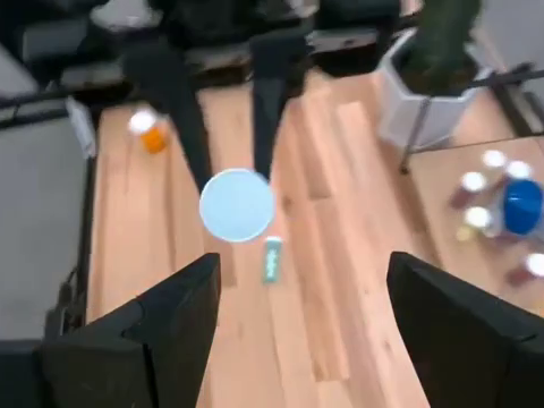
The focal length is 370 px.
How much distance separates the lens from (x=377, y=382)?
1.523 feet

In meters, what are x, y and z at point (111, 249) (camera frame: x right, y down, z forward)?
(-0.260, 0.074, 0.592)

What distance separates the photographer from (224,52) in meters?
0.196

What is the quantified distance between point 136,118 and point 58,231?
3.972 feet

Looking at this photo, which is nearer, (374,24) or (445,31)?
(374,24)

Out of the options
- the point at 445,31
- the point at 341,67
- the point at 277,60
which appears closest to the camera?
the point at 277,60

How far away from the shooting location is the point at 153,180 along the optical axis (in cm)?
64.6

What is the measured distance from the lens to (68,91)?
0.670 feet

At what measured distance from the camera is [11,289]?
4.865 ft

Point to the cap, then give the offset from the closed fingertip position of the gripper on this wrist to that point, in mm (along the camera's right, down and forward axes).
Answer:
(237, 205), offset (-23, -18, 22)

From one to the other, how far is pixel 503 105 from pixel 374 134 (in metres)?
0.224

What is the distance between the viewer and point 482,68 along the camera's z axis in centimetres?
50.2

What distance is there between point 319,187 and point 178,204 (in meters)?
0.237

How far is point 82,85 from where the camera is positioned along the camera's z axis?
0.207 meters

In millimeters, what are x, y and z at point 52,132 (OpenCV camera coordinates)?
(-1117, -367, 1859)

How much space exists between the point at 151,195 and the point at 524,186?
1.781ft

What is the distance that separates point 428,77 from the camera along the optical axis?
504 millimetres

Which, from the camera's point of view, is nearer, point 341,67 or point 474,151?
point 341,67
